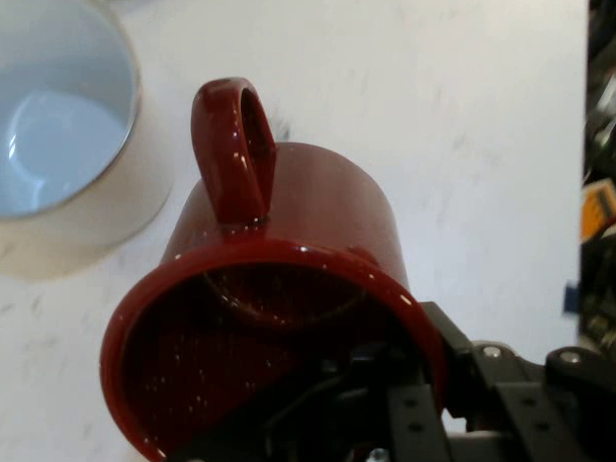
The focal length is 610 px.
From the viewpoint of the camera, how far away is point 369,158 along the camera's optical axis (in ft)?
1.136

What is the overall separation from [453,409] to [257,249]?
0.214 ft

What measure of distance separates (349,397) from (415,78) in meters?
0.259

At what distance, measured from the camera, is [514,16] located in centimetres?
36.2

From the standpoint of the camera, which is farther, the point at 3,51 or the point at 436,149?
the point at 436,149

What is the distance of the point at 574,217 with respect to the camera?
1.117 ft

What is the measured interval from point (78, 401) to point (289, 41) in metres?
0.229

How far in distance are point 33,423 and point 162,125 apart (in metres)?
0.170

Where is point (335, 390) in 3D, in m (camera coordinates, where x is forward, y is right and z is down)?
(0.134, 0.006, 0.035)

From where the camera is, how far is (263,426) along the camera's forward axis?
0.120 m

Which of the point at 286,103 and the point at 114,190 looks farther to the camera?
the point at 286,103

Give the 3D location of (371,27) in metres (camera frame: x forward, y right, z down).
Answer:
(0.360, 0.037, -0.119)

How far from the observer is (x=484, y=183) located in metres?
0.344

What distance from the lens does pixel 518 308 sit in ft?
1.088

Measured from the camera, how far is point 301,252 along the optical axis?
0.134m

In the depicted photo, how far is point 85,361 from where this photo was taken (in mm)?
320

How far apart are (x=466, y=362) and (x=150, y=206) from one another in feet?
0.753

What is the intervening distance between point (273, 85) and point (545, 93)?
0.156 m

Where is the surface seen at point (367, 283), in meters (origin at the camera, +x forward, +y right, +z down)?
(0.138, 0.013, 0.012)

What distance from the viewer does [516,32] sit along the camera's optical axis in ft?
1.182

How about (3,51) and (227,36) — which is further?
(227,36)
